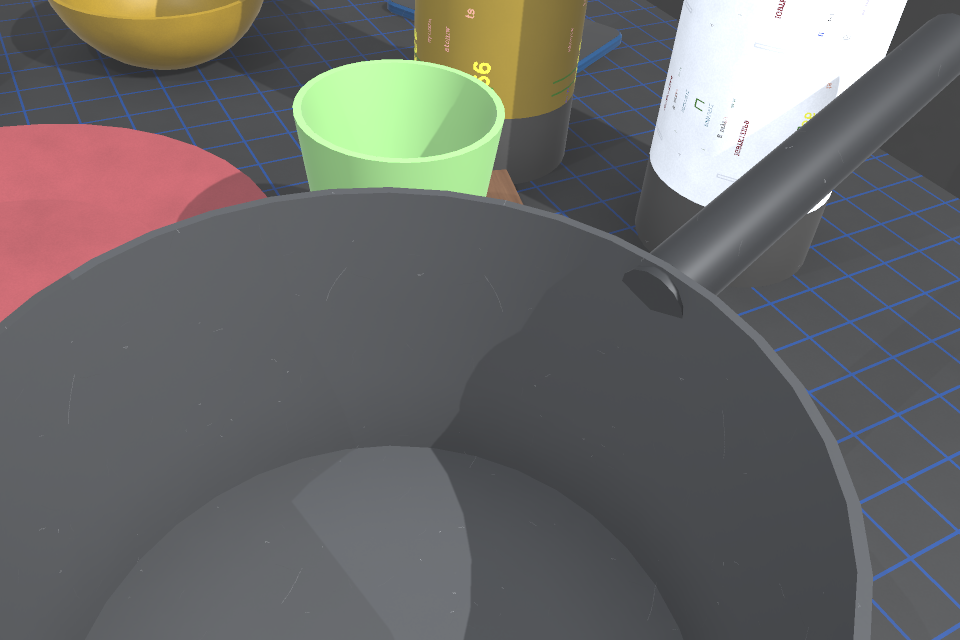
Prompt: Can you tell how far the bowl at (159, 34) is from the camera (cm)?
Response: 50.0 centimeters

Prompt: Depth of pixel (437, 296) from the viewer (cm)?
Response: 28.4 centimeters

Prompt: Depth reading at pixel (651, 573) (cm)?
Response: 29.4 centimeters

